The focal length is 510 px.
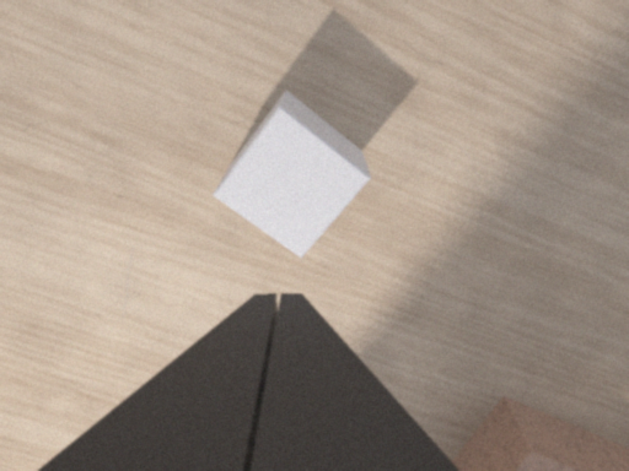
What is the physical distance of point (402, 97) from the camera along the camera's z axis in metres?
0.248

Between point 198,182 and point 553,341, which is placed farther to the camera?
point 553,341

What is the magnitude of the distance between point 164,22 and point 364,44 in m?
0.093

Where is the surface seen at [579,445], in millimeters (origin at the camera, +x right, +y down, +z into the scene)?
(159, 126, 307)

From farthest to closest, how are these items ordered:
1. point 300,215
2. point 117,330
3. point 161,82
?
point 117,330 → point 161,82 → point 300,215

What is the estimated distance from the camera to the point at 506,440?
29.9 centimetres

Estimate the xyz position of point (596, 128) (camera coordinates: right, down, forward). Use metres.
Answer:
(0.140, -0.053, 0.254)

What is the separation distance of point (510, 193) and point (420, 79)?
77 mm

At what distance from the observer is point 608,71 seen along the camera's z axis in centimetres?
24.3

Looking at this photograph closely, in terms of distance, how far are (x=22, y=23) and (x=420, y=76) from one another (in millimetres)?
187

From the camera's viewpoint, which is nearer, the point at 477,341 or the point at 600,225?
the point at 600,225

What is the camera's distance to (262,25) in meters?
0.236

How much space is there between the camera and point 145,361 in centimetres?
31.0

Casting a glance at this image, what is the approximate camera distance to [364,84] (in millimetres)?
246

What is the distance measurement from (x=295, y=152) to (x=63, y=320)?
0.185 m

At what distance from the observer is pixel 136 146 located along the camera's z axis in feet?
0.848

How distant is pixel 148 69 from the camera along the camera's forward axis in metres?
0.244
